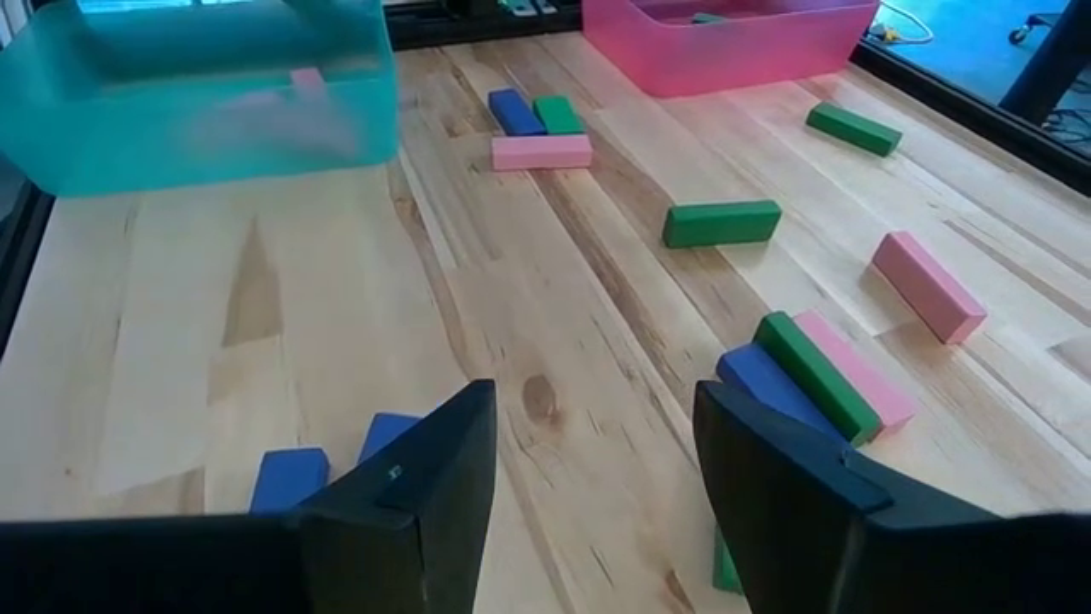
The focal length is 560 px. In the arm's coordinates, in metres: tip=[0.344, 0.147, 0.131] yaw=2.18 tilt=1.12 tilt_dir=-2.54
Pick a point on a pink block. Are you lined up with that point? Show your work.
Pink block: at (938, 297)
Spot straight below the gripper: (580, 611)
Error right in the picture ≈ 0.212 m
Error up in the picture ≈ 0.162 m
Picture right, in the arm's axes = (cos(yaw), sin(yaw)) = (cos(2.18), sin(2.18)) = (-0.572, 0.820)
Picture up, in the arm's axes = (-sin(yaw), cos(yaw)) = (-0.820, -0.572)
Move = error right × picture right + error up × picture up = 0.212 × (-0.572, 0.820) + 0.162 × (-0.820, -0.572) = (-0.254, 0.081) m
New position = tip + move = (0.344, 0.147) + (-0.254, 0.081) = (0.090, 0.228) m
Distance to move = √((-0.254)² + 0.081²) = 0.267 m
Lined up (within 0.02 m)? 0.267 ≥ 0.02, so no
